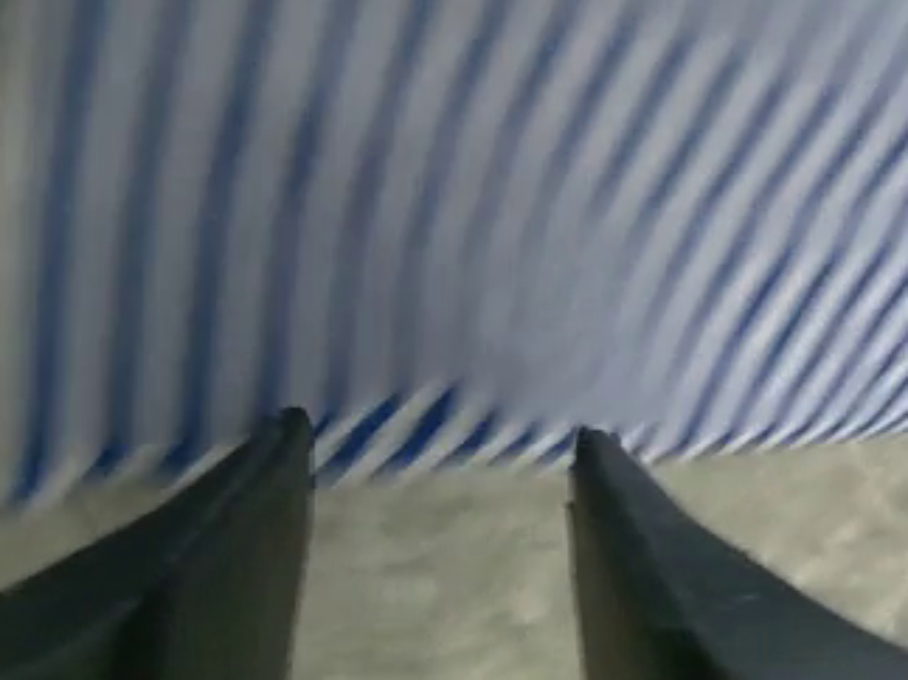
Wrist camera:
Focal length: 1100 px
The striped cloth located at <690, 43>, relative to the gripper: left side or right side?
Right.

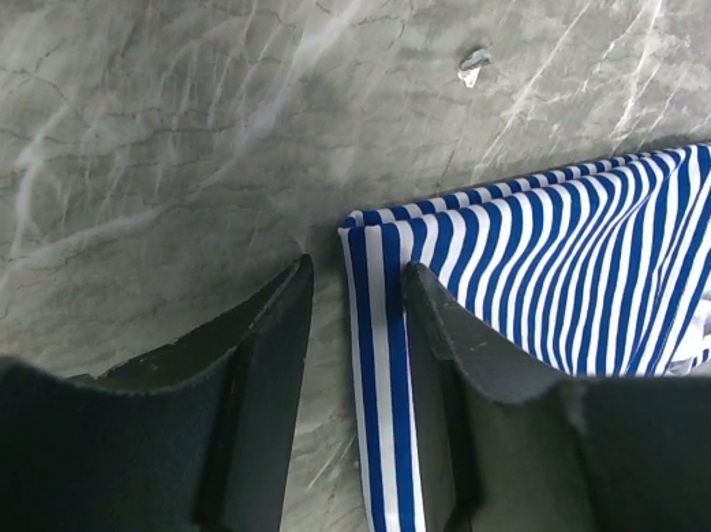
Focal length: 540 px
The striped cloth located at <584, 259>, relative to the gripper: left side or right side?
Right.

